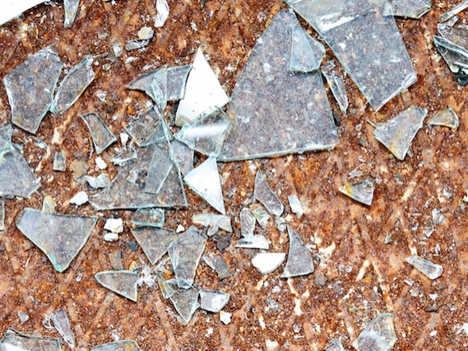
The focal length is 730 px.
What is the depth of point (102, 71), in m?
0.573
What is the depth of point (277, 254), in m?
0.578
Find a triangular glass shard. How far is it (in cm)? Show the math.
Location: (277, 101)
Opposite edges: (273, 154), (284, 11)
Apparent size = √((284 - 273)² + (154 - 11)²) = 143 px
True size ≈ 11.1 cm
Depth = focal length × true size / apparent size = 730 × 11.1 / 143 = 56.7 cm
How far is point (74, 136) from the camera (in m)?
0.577
